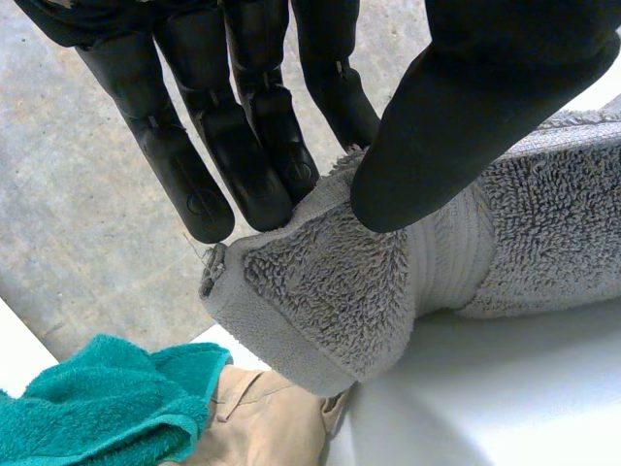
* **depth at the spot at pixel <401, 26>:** 64.5 cm
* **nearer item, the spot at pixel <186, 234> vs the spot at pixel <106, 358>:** The spot at pixel <106, 358>
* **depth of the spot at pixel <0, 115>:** 52.2 cm
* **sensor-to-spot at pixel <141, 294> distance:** 58.9 cm
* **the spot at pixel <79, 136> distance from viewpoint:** 54.7 cm
